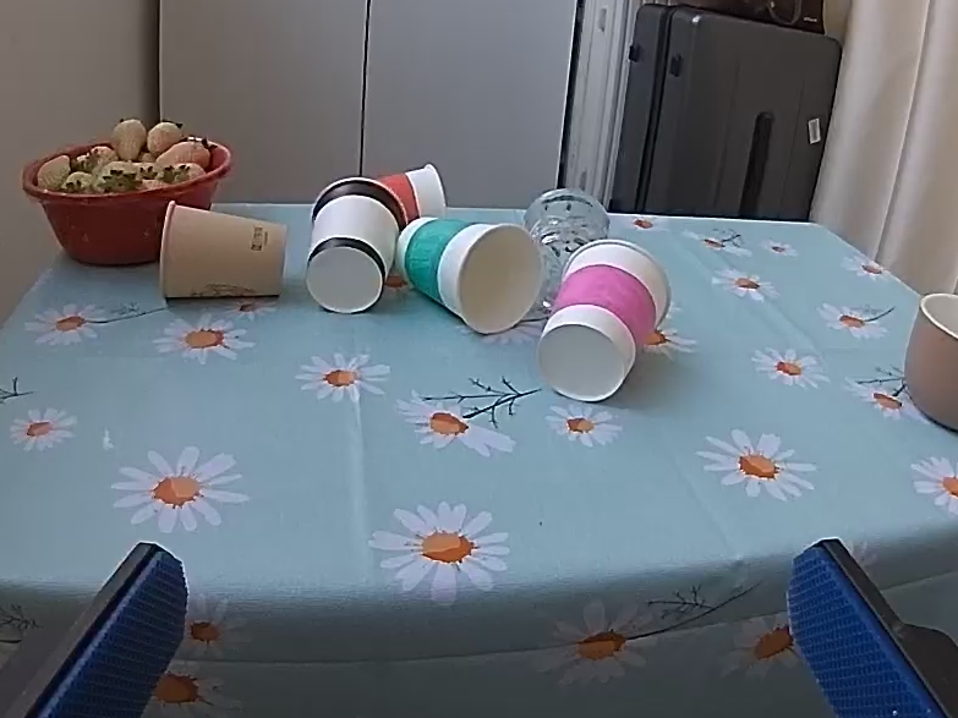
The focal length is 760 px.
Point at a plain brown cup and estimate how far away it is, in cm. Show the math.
Position in the image: (225, 252)
Edge pixels: (219, 299), (225, 213)
Apparent span = √((225 − 219)² + (299 − 213)²) = 86 px
Physical span ≈ 6.0 cm
Distance from the camera = focal length × physical span ÷ apparent span = 760 × 6.0 ÷ 86 = 53.0 cm
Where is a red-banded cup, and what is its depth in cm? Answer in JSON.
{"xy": [409, 192], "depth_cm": 59.1}
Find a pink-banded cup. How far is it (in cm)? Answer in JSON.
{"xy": [602, 317], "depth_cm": 42.7}
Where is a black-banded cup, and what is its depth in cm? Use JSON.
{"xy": [349, 242], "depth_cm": 49.7}
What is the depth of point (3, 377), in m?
0.398
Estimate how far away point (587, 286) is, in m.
0.449
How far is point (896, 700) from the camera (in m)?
0.075
